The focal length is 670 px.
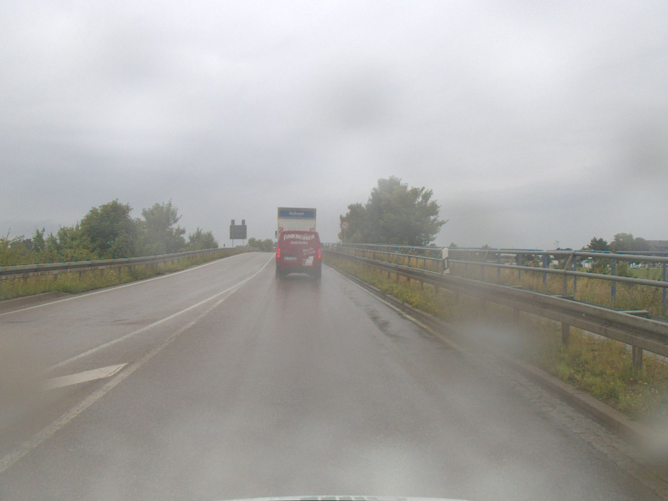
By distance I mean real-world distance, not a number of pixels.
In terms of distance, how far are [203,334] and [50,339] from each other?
8.03 ft

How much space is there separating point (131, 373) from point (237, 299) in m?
9.79

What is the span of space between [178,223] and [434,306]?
1858 inches

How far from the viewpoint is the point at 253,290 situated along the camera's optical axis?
2076cm

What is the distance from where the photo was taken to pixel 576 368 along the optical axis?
303 inches

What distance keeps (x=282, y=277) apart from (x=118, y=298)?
8926 mm

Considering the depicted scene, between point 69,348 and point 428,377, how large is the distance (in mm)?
5306

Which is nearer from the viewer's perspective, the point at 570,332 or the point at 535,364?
the point at 535,364

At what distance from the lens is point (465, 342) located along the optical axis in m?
10.7

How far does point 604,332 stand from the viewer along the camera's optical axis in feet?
24.9

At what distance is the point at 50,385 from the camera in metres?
7.16

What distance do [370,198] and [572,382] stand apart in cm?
5828

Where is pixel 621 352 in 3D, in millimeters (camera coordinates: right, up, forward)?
(3564, -1203, 8463)

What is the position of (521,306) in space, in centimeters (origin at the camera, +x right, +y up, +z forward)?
(286, -81, 1036)

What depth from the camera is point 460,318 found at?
41.1 ft

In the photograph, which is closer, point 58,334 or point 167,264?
point 58,334

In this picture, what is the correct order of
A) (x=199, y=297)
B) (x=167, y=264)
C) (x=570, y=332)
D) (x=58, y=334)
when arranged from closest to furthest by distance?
(x=570, y=332) < (x=58, y=334) < (x=199, y=297) < (x=167, y=264)

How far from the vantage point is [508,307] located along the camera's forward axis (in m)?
12.8

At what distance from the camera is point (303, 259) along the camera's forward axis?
2606 cm

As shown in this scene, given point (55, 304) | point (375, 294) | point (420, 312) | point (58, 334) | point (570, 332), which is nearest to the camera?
point (570, 332)

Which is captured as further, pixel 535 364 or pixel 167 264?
pixel 167 264

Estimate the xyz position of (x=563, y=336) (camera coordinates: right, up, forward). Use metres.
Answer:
(3.35, -1.20, 9.93)

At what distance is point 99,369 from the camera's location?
802 centimetres
